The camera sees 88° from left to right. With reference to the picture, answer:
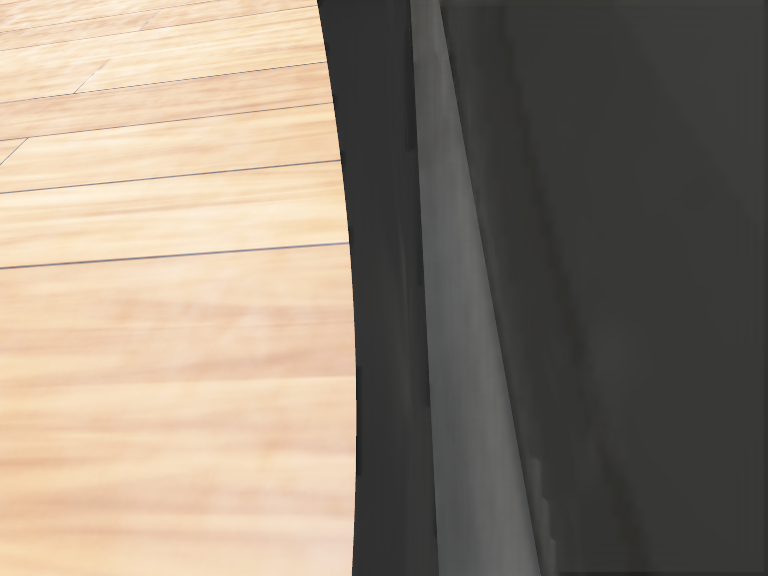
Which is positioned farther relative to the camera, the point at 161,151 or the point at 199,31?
the point at 199,31

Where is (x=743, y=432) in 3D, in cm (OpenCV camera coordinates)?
(5.5, 2.2, 6.1)

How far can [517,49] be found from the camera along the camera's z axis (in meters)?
0.182

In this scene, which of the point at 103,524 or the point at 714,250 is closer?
the point at 714,250

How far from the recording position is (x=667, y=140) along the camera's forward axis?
7.5 cm

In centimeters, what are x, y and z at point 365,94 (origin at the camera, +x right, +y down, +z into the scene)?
(-0.1, -1.4, 2.9)

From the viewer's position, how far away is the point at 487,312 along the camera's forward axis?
0.296 meters

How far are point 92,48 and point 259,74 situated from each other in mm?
445

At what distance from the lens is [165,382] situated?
29.4cm

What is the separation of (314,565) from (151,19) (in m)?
1.069

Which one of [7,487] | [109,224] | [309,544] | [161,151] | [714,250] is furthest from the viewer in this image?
[161,151]

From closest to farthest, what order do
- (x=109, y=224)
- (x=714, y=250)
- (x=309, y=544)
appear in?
(x=714, y=250) < (x=309, y=544) < (x=109, y=224)

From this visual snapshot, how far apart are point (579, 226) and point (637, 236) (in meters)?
0.034

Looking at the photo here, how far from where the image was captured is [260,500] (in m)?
0.235

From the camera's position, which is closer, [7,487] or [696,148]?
[696,148]

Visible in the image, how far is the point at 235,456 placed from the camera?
25.3 centimetres

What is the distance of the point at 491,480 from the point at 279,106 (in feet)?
1.678

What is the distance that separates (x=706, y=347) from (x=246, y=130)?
1.769 feet

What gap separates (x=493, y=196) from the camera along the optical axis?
0.268 meters

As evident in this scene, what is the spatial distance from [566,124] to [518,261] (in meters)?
0.088

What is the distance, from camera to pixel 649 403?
0.287 ft

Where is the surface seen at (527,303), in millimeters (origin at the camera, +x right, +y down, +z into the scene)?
(69, 7, 192)

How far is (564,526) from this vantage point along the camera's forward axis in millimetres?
154
